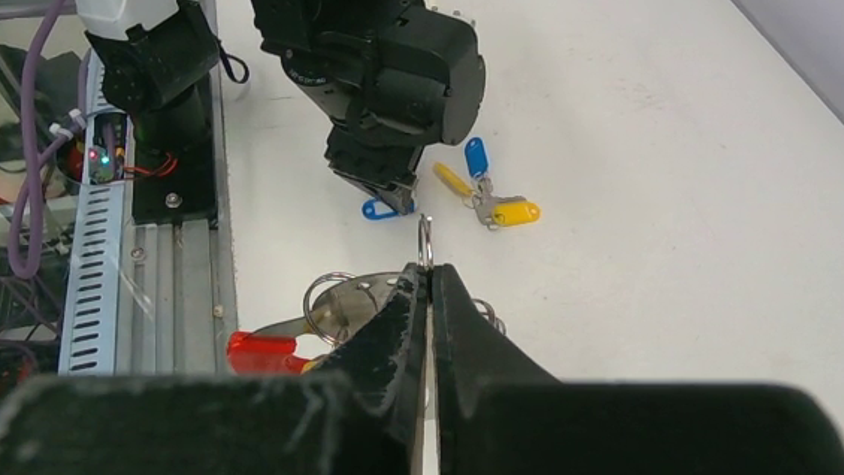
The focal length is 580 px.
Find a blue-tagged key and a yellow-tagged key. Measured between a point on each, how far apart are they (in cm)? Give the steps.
Blue-tagged key: pixel (475, 157), depth ≈ 57.3 cm
Yellow-tagged key: pixel (519, 211), depth ≈ 54.5 cm
Difference across the image ≈ 6.5 cm
Depth difference = 57.3 - 54.5 = 2.8 cm
Total distance = √(difference across the image² + depth difference²) = √(6.5² + 2.8²) = 7.1 cm
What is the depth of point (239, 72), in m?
0.624
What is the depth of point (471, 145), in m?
0.583
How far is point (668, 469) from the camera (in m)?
0.031
